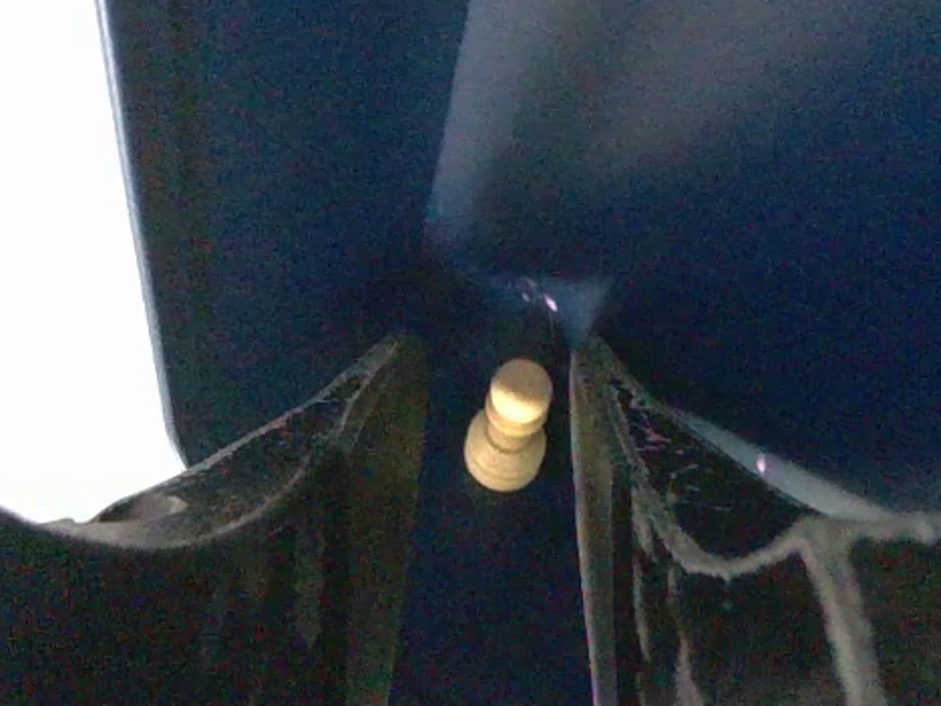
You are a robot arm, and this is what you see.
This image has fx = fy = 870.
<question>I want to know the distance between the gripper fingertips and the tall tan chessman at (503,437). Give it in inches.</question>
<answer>0.7</answer>
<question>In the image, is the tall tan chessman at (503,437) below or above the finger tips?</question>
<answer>below</answer>
